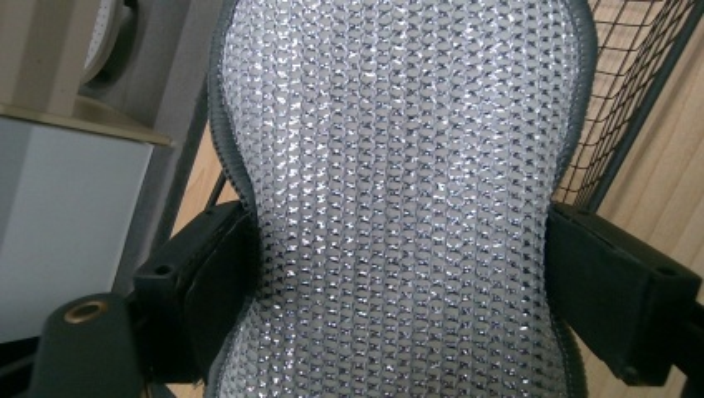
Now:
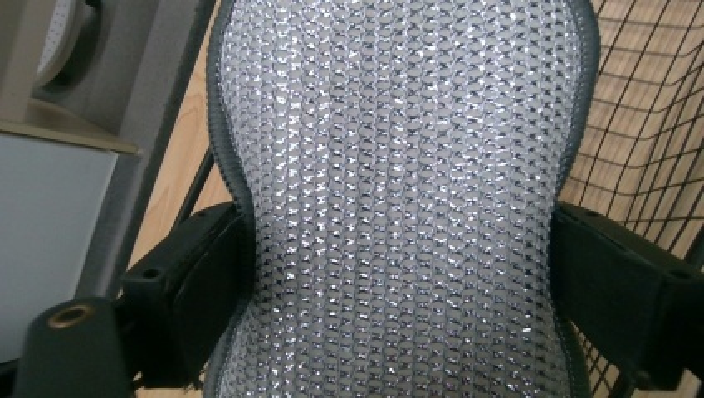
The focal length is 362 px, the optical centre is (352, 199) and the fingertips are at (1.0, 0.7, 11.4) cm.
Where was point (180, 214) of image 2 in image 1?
[208, 203]
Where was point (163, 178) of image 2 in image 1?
[199, 163]
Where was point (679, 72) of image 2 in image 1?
[632, 63]
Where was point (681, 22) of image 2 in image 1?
[636, 21]
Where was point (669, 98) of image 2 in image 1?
[621, 84]
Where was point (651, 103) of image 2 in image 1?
[608, 90]
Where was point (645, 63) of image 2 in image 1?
[605, 56]
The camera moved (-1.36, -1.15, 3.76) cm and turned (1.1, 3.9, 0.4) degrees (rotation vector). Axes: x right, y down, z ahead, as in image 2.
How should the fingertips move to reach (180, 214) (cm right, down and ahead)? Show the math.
Same point in image 1: (208, 203)
Lens distortion: small, but the shift is too small to rely on once the turn is undone
Depth ≈ 30.0 cm
Right of the camera ≈ -14.4 cm
Down from the camera ≈ 1.3 cm
Offset = (right, down, depth) - fingertips = (-14.4, 1.3, 30.0) - (1.0, 0.7, 11.4) = (-15.4, 0.6, 18.6) cm
Would closing now pinch that exact spot? no
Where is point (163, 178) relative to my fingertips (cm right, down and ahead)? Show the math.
Same point in image 1: (199, 163)
Lens distortion: small
Corrected for the turn = (199, 163) rotated by (-1.1, -3.9, -0.4) degrees = (169, 170)
Shift in y = 170 - 178 = -8 px, too small to triangulate
Depth ≈ 31.0 cm
Right of the camera = (x - centre x) * depth / focal length = (163 - 352) * 31.0 / 362 = -16.2 cm
Down from the camera = (y - centre y) * depth / focal length = (178 - 199) * 31.0 / 362 = -1.8 cm
Offset = (right, down, depth) - fingertips = (-16.2, -1.8, 31.0) - (1.0, 0.7, 11.4) = (-17.2, -2.5, 19.6) cm
Would closing now pinch that exact spot? no
